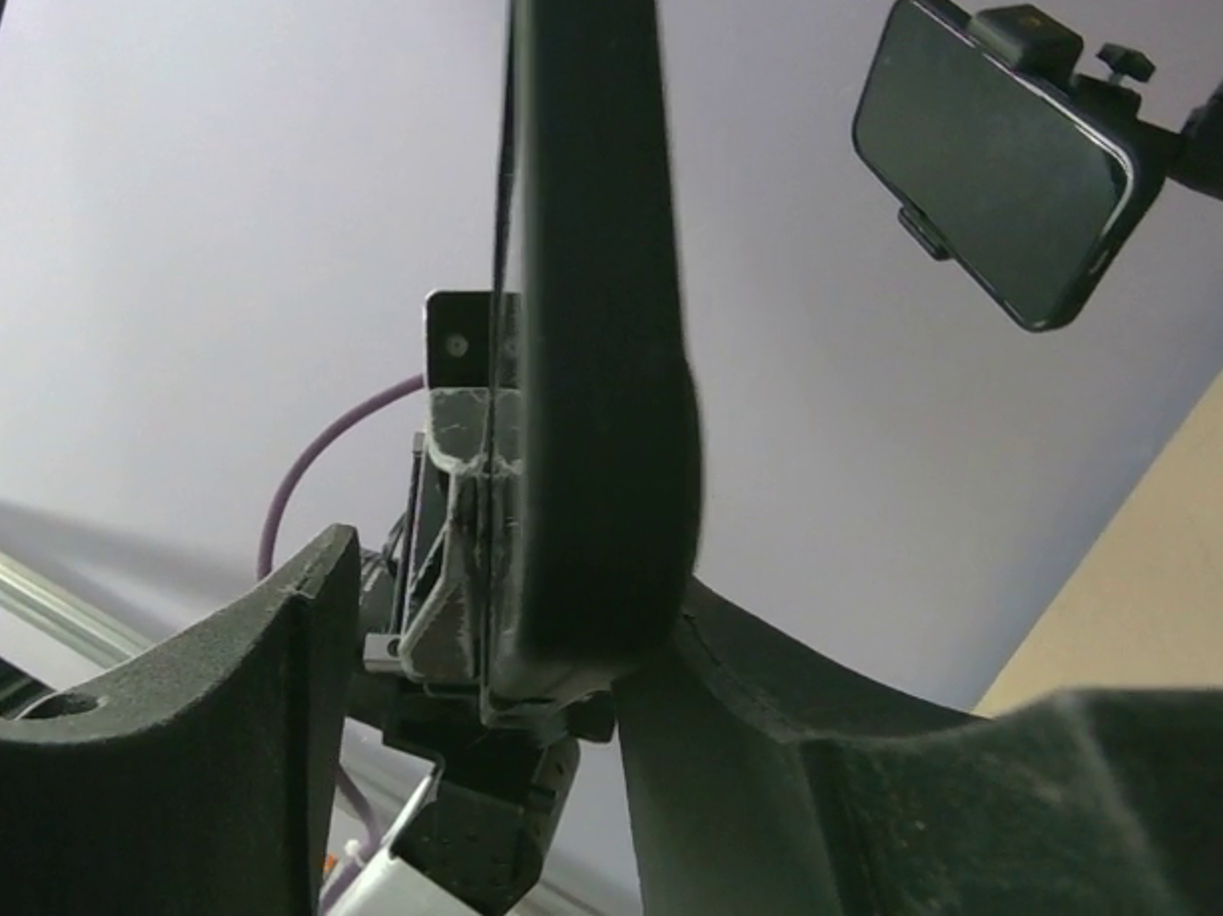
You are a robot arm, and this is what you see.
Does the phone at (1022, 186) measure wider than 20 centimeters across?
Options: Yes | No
No
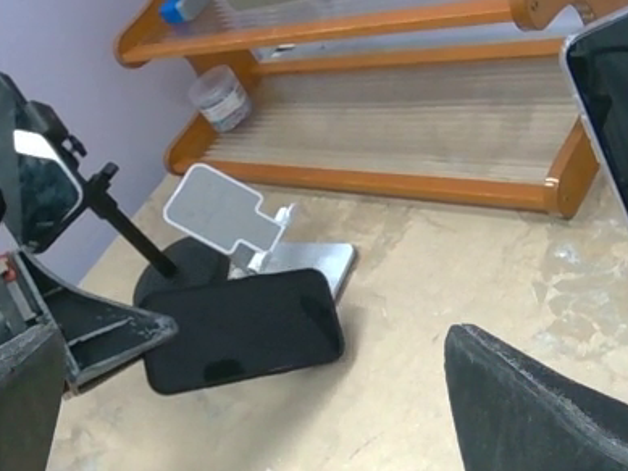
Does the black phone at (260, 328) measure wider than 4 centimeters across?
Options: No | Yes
Yes
